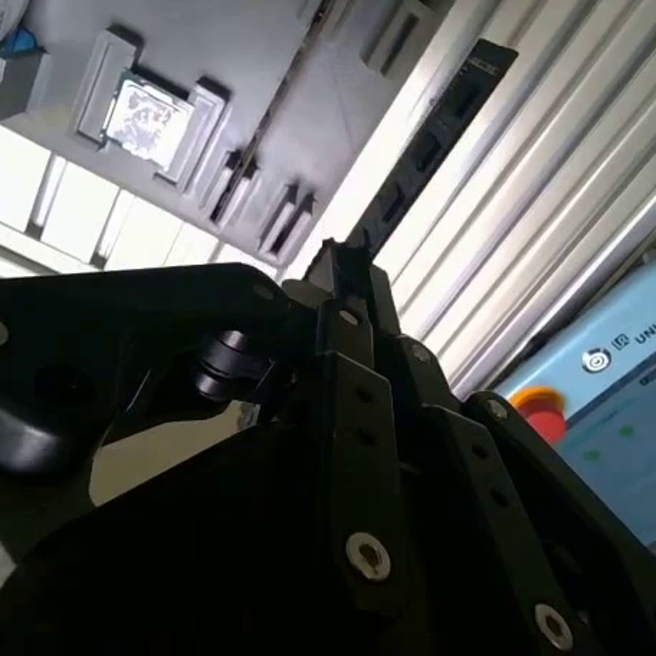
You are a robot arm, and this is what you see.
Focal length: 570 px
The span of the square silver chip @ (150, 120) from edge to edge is 36 mm.
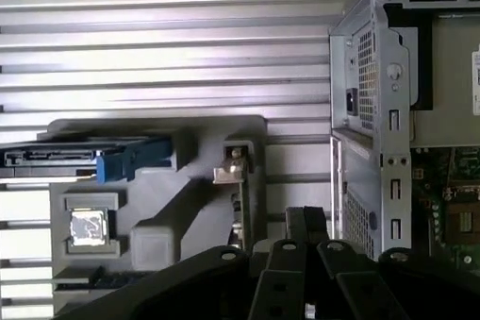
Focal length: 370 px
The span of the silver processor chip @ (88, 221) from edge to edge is 36 mm.
